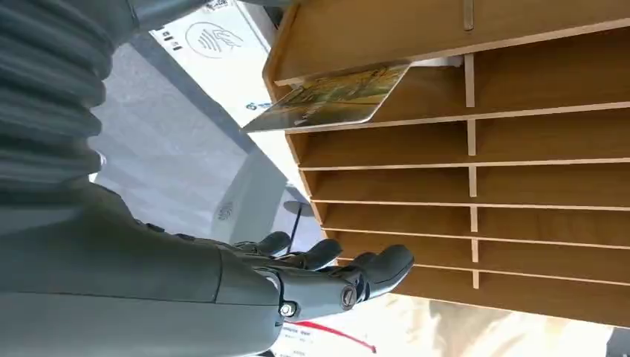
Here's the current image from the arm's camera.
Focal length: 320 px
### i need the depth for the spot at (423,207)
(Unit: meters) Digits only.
0.209

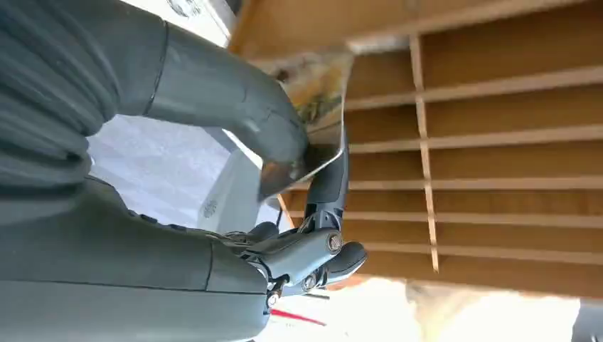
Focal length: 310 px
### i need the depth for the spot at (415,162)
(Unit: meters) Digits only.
0.193

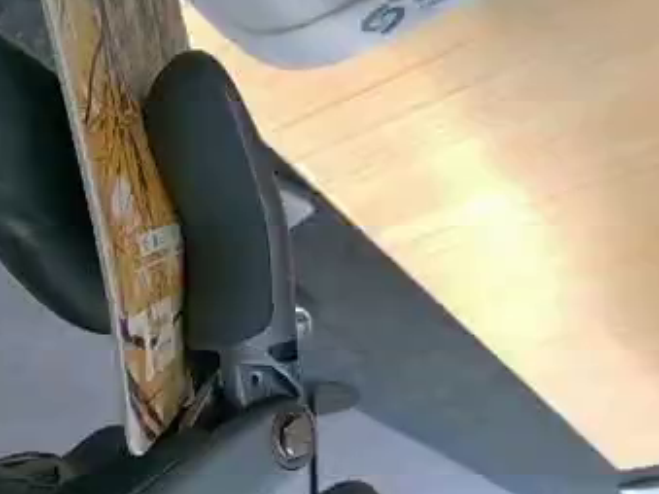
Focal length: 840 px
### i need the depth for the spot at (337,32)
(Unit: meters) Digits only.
0.184

